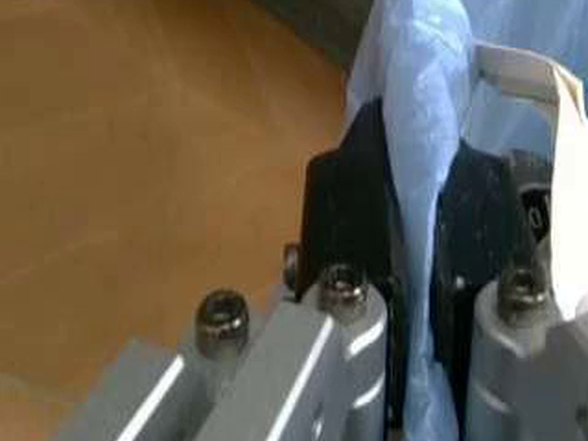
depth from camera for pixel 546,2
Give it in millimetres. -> 148 millimetres
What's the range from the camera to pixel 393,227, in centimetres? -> 9.3 centimetres
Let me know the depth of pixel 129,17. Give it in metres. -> 0.921 metres
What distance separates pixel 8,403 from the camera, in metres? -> 0.693 metres
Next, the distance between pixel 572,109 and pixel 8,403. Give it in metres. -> 0.713 metres
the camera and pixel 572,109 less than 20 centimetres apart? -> yes
